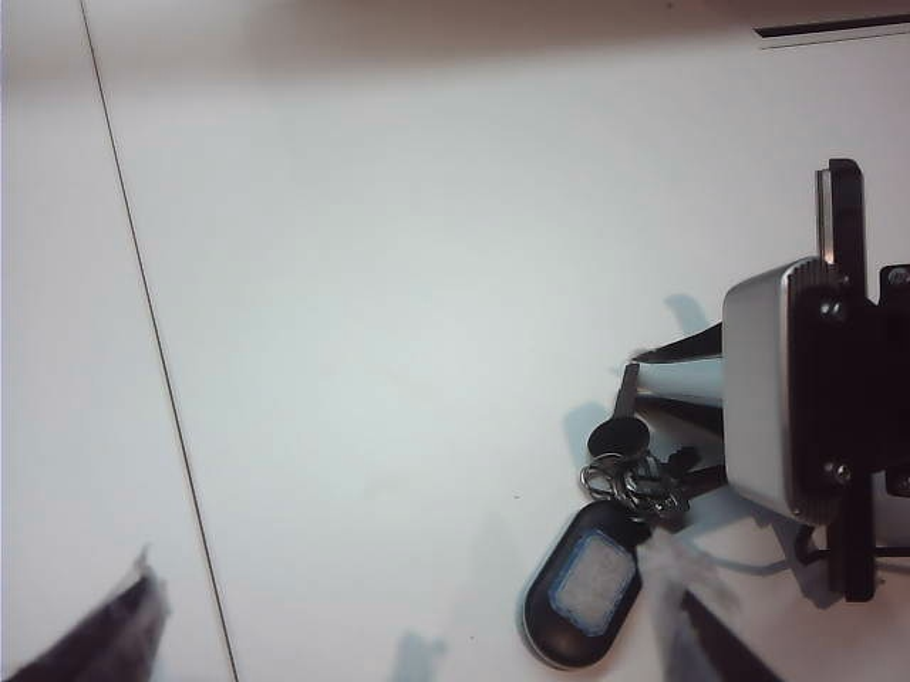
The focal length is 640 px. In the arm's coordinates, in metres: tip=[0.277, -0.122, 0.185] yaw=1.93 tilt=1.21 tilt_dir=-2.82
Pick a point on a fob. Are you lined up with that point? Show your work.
Fob: at (589, 588)
Where the gripper would land, going straight down: below the image
Offset right in the image ≈ 0.070 m
Offset up in the image ≈ 0.055 m
Image right, in the arm's axes = (cos(yaw), sin(yaw)) = (cos(1.93), sin(1.93)) = (-0.352, 0.936)
Image up, in the arm's axes = (-sin(yaw), cos(yaw)) = (-0.936, -0.352)
Move = offset right * image right + offset up * image up = 0.070 * (-0.352, 0.936) + 0.055 * (-0.936, -0.352) = (-0.076, 0.046) m
New position = tip + move = (0.277, -0.122) + (-0.076, 0.046) = (0.201, -0.076) m
Length of the move = sqrt((-0.076)^2 + 0.046^2) = 0.089 m
Lined up (within 0.02 m)? 0.089 >= 0.02, so no
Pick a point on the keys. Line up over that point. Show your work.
Keys: at (629, 475)
Where the gripper would land, going straight down: below the image
Offset right in the image ≈ 0.095 m
Offset up in the image ≈ 0.108 m
Image right, in the arm's axes = (cos(yaw), sin(yaw)) = (cos(1.93), sin(1.93)) = (-0.352, 0.936)
Image up, in the arm's axes = (-sin(yaw), cos(yaw)) = (-0.936, -0.352)
Move = offset right * image right + offset up * image up = 0.095 * (-0.352, 0.936) + 0.108 * (-0.936, -0.352) = (-0.135, 0.051) m
New position = tip + move = (0.277, -0.122) + (-0.135, 0.051) = (0.142, -0.071) m
Length of the move = sqrt((-0.135)^2 + 0.051^2) = 0.144 m
Lined up before moving (within 0.02 m)? 0.144 >= 0.02, so no
